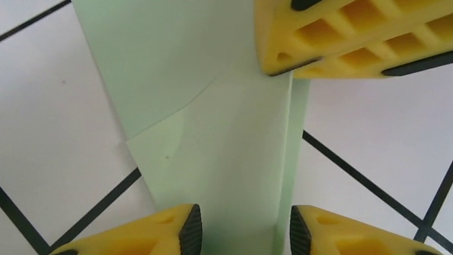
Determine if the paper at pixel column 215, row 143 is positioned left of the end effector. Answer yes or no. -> Yes.
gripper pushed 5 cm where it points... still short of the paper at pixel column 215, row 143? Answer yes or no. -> No.
